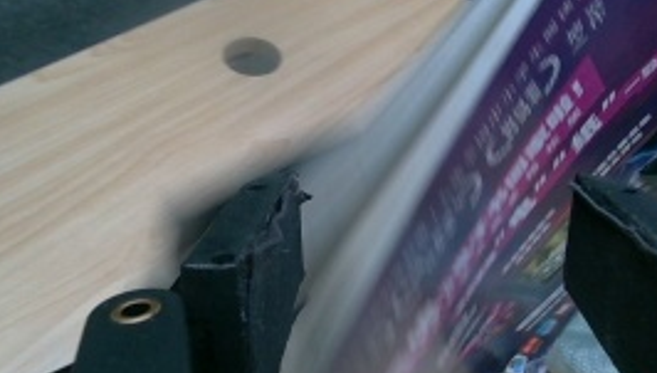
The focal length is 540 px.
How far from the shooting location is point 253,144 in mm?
421

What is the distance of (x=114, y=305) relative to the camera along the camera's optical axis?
0.229 feet

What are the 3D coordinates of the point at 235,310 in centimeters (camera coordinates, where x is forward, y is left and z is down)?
(7.1, 1.2, 1.6)

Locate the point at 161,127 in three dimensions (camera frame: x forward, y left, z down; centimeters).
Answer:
(41.9, 12.5, -4.5)

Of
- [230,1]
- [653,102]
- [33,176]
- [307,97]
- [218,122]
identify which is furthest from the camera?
[230,1]

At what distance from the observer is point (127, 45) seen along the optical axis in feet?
1.526

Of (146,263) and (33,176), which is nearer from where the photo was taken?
(146,263)

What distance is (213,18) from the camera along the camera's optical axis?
50.1 cm

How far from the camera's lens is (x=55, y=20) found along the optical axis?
138.4 centimetres

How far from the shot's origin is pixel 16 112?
0.409 meters

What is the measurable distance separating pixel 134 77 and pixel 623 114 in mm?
383

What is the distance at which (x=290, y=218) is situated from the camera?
0.093 metres

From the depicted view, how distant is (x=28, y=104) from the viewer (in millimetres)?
415

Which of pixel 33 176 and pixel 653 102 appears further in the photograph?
pixel 33 176

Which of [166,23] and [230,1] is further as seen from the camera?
[230,1]

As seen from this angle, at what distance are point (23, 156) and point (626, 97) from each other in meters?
0.380

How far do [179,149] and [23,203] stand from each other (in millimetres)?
104

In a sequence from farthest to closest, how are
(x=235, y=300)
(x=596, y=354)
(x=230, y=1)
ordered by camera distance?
(x=230, y=1) > (x=596, y=354) > (x=235, y=300)

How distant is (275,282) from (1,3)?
1602 mm

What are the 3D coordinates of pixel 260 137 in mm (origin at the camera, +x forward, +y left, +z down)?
(426, 52, -39)

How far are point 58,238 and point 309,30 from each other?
282 mm

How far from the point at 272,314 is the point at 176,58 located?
0.420 metres

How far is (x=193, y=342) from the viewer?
73 mm
